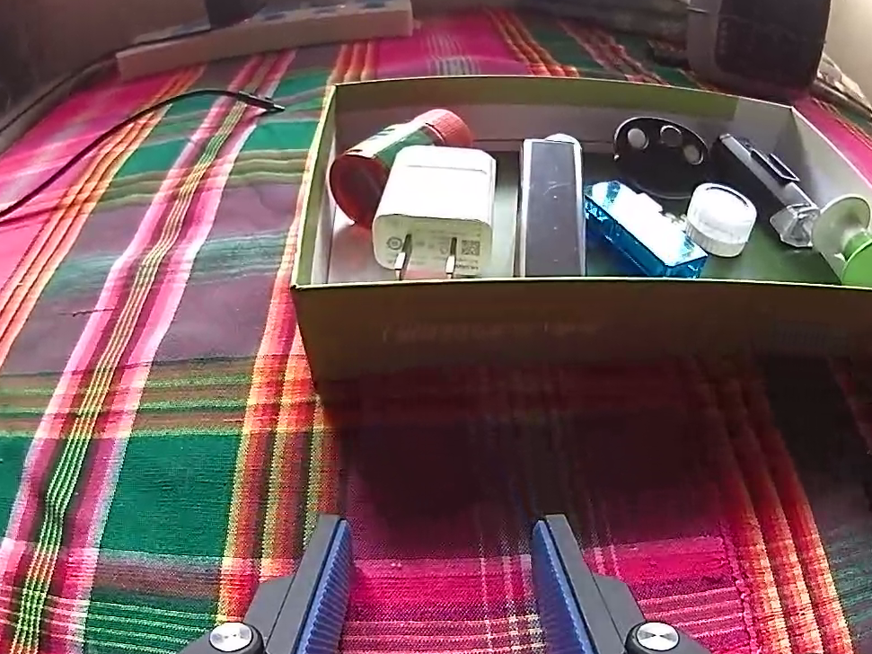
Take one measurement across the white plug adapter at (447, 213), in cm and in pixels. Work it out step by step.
Actual span ≈ 3.1 cm
Endpoints: (376, 210), (492, 215)
Apparent span = √((492 - 376)² + (215 - 210)²) = 116 px
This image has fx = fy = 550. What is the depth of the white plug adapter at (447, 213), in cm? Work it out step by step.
Distance = focal length × actual span / apparent span = 550 × 3.1 / 116 = 14.7 cm
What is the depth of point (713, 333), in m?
0.152
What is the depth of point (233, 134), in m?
0.266
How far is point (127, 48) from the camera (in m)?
0.360
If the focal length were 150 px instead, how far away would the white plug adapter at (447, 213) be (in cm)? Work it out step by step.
Distance = focal length × actual span / apparent span = 150 × 3.1 / 116 = 4.0 cm
